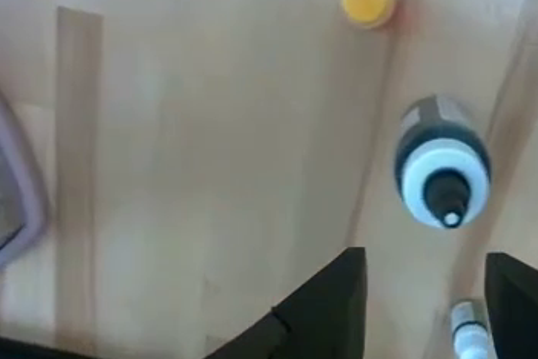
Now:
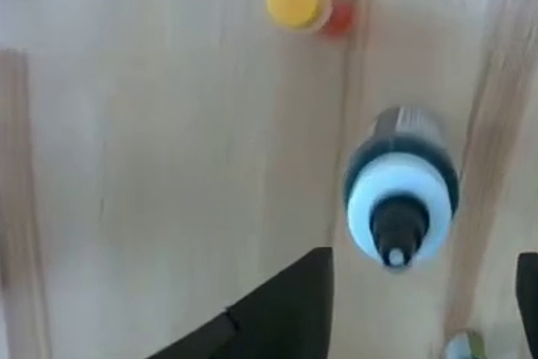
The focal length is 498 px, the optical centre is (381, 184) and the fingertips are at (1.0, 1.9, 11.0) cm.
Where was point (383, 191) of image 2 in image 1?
[436, 167]
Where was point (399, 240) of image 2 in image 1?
[453, 205]
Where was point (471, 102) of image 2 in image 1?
[495, 98]
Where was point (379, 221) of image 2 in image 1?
[433, 190]
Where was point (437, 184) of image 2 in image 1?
[478, 165]
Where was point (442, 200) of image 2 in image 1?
[481, 178]
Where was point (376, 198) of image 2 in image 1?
[429, 172]
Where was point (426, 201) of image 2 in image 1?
[469, 178]
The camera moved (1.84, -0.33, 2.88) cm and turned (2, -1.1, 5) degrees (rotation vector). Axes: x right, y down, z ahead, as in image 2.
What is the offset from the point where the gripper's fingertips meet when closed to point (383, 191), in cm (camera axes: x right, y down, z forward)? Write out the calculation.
Same point in image 1: (436, 167)
Lens distortion: small
Corrected for the turn = (436, 167) rotated by (-2, 1.1, -5) degrees = (445, 179)
Shift in x = 445 − 383 = 62 px
Pixels from centre = 445 − 381 = 64 px
Depth = (focal length × move right − pixels from centre × move ahead) / shift = (498 × 1.84 − 64 × 2.88) / 62 = (916.32 − 184.32) / 62 = 732 / 62 = 11.8 cm
Right of the camera = (x − centre x) × depth / focal length = (383 − 381) × 11.8 / 498 = 0.0 cm
Down from the camera = (y − centre y) × depth / focal length = (191 − 184) × 11.8 / 498 = 0.2 cm
Offset = (right, down, depth) − fingertips = (0.0, 0.2, 11.8) − (1.0, 1.9, 11.0) = (-1.0, -1.7, 0.8) cm
Between the fingers? maybe
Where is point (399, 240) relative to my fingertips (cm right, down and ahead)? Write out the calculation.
Same point in image 1: (453, 205)
Lens distortion: small
Corrected for the turn = (453, 205) rotated by (-2, 1.1, -5) degrees = (465, 216)
Shift in x = 465 − 399 = 66 px
Pixels from centre = 465 − 381 = 84 px
Depth = (focal length × move right − pixels from centre × move ahead) / shift = (498 × 1.84 − 84 × 2.88) / 66 = (916.32 − 241.92) / 66 = 674.4 / 66 = 10.2 cm
Right of the camera = (x − centre x) × depth / focal length = (399 − 381) × 10.2 / 498 = 0.4 cm
Down from the camera = (y − centre y) × depth / focal length = (240 − 184) × 10.2 / 498 = 1.1 cm
Offset = (right, down, depth) − fingertips = (0.4, 1.1, 10.2) − (1.0, 1.9, 11.0) = (-0.6, -0.8, -0.8) cm
Between the fingers? yes
